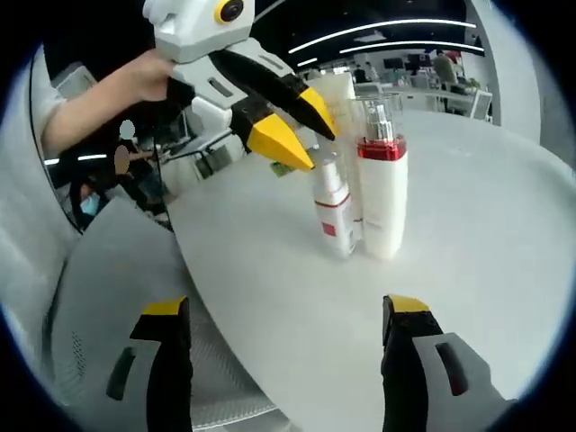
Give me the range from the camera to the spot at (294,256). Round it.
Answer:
24 centimetres
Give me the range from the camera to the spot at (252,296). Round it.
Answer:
21 centimetres
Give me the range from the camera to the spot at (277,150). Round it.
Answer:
12 centimetres
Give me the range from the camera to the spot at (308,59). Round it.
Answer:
422 centimetres
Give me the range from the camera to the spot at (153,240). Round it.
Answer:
34 centimetres
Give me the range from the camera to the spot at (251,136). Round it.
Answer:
12 centimetres
